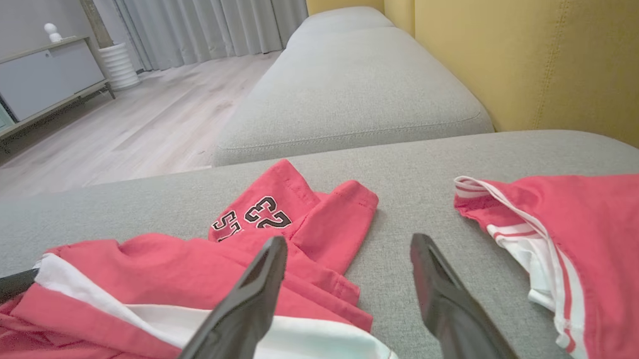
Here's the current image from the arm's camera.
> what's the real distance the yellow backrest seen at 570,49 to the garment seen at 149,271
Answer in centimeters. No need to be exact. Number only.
59
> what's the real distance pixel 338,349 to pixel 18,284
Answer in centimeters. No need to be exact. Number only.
22
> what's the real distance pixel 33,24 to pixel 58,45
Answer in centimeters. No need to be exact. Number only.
40
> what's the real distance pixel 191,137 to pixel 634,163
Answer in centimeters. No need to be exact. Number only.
172
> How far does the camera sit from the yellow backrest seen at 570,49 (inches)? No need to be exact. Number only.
17
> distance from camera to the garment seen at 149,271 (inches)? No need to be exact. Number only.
7
